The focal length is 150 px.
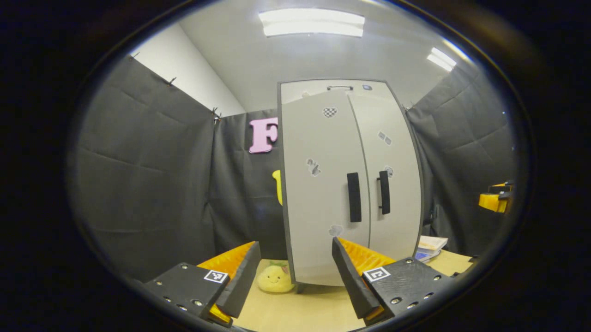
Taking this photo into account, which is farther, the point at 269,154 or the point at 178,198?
the point at 269,154

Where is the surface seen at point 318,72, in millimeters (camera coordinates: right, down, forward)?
(410, -1951, 2116)

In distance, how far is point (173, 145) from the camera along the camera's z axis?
0.748 meters

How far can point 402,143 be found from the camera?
48.6 centimetres

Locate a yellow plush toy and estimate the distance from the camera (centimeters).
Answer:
(275,279), 50.3 centimeters

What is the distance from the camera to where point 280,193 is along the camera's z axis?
41.07 inches

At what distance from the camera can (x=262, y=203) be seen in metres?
1.034

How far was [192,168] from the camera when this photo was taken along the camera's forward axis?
0.915 meters

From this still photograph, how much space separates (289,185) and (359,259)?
42.4 cm

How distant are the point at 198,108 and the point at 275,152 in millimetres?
868

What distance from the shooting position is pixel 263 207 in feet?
3.365

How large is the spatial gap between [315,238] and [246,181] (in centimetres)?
79.1

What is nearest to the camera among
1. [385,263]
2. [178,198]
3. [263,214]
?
[385,263]

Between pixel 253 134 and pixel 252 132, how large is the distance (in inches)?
1.17

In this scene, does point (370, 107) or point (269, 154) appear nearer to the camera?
point (370, 107)

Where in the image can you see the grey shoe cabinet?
(322, 184)

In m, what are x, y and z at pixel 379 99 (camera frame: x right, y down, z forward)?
(0.389, -0.359, 0.534)

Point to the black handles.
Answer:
(353,196)

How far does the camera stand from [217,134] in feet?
4.000

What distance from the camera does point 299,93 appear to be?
0.609m
